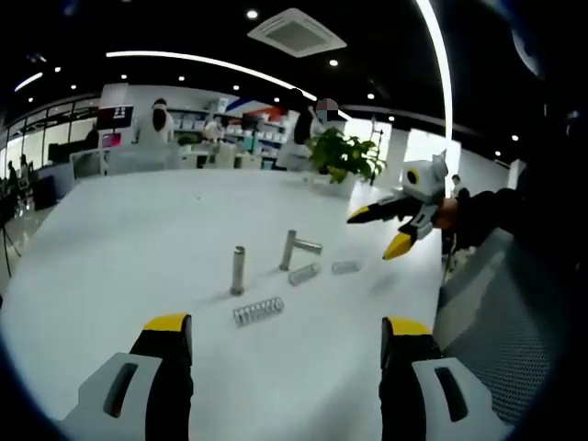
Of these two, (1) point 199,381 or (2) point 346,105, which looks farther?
(2) point 346,105

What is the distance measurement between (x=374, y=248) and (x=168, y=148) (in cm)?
119.9

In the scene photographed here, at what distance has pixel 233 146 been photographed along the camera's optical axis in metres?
2.783

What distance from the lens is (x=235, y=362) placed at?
127 mm

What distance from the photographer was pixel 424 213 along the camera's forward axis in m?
0.258

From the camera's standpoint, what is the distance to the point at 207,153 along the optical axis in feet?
8.529

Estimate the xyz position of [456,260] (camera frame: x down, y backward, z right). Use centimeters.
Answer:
(62.1, -264.5, 306.3)

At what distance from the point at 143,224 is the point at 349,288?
0.385 meters

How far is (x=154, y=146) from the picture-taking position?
0.877 m

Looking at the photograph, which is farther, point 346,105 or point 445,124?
point 346,105

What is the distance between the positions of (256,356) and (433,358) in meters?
0.137

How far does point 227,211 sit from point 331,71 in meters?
4.130

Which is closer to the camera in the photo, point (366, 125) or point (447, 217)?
point (447, 217)

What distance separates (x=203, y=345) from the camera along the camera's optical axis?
133 mm

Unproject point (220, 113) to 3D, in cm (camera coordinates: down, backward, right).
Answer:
(-283.1, -401.0, -179.7)

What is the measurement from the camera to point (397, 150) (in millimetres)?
4067

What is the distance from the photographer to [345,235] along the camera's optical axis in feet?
1.456

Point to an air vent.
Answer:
(297, 32)

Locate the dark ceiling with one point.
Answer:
[386, 36]
